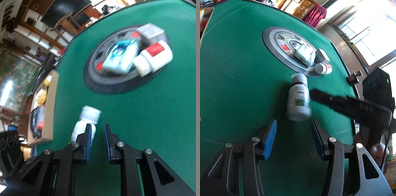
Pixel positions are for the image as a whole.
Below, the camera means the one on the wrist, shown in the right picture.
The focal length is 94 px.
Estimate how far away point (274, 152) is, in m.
0.119
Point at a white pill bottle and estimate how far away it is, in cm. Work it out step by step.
Location: (298, 99)
Opposite edges: (287, 97), (309, 97)
Size in the image = 309 - 287 = 22 px
Actual size ≈ 3.5 cm
Depth = focal length * actual size / size in the image = 94 * 3.5 / 22 = 15.0 cm
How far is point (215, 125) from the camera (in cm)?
8.7
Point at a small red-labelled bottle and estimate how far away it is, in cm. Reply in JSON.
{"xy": [323, 68], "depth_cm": 23.2}
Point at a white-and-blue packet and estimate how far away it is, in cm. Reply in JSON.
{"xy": [305, 55], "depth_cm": 22.9}
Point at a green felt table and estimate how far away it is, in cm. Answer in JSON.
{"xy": [233, 76], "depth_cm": 12.5}
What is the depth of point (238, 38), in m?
0.153
